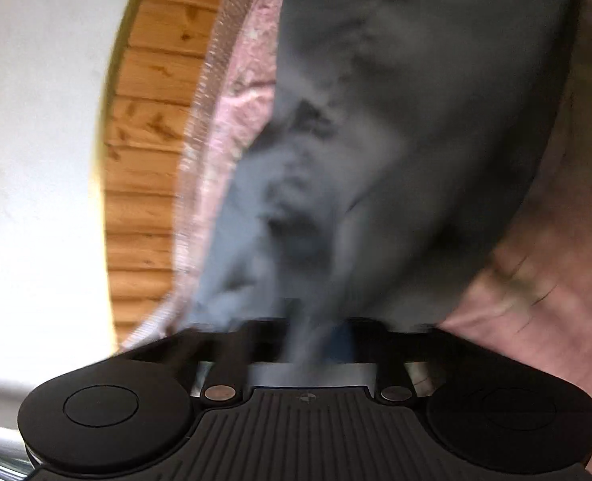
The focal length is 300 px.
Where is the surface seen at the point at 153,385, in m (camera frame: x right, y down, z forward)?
(-0.034, 0.033, 0.058)

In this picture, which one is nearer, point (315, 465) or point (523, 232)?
point (315, 465)

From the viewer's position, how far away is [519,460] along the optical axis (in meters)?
0.031

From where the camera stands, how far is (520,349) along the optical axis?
0.124 m

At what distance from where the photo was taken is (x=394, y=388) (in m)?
0.059

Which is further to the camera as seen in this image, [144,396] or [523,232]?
[523,232]

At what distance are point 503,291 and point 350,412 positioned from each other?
138 mm

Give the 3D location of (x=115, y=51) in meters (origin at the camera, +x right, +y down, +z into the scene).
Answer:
(-0.352, -0.369, 0.410)

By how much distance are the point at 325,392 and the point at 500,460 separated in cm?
4.1

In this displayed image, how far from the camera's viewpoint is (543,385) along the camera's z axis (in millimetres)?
48

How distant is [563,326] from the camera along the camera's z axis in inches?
4.08

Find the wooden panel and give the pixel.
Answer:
[145, 142]

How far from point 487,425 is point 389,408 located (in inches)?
0.86

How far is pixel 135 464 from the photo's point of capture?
37mm

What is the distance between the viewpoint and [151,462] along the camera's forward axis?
38mm

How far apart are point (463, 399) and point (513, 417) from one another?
13 millimetres

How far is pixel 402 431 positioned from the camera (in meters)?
0.046

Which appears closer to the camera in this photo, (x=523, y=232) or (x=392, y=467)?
(x=392, y=467)
